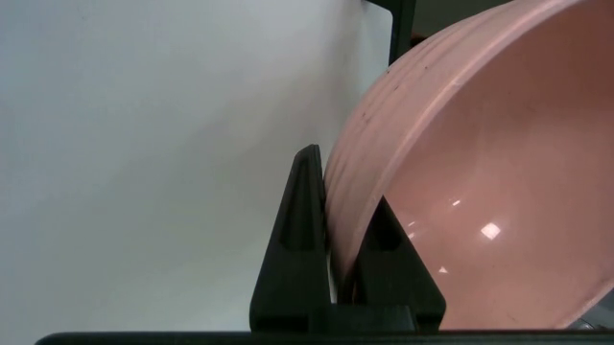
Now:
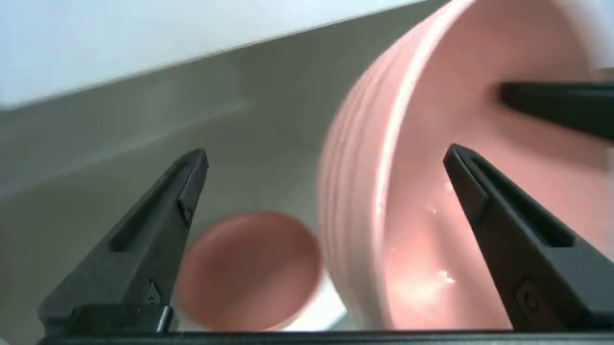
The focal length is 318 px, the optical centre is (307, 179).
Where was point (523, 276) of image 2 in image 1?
on the gripper
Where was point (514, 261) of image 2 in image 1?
on the gripper
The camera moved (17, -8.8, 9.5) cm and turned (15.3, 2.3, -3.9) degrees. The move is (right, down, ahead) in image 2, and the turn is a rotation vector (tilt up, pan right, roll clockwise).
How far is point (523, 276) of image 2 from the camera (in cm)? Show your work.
In image 1: it moves with the camera, so can't triangulate
Depth ≈ 8.4 cm
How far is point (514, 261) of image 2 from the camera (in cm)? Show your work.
In image 1: it moves with the camera, so can't triangulate
Depth ≈ 8.7 cm
